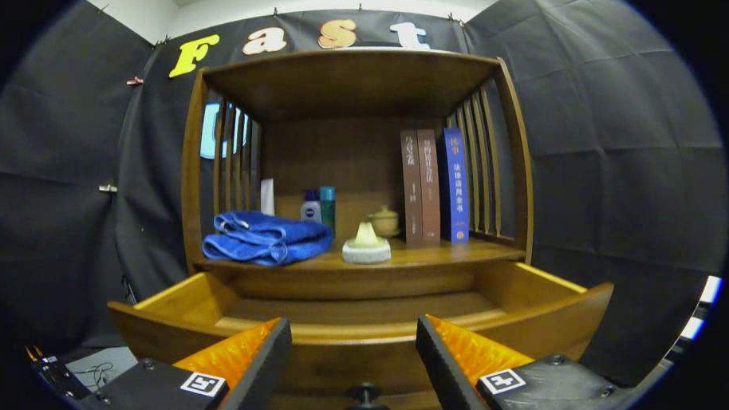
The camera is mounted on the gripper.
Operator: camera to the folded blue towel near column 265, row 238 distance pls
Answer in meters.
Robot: 0.387 m
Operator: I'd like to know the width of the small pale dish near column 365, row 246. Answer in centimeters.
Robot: 6.5 cm
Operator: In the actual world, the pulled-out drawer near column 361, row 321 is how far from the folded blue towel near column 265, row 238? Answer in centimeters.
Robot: 20.9 cm
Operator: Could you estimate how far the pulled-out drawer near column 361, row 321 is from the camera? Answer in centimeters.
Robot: 37.6 cm
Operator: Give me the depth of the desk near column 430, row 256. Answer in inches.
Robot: 15.4 in
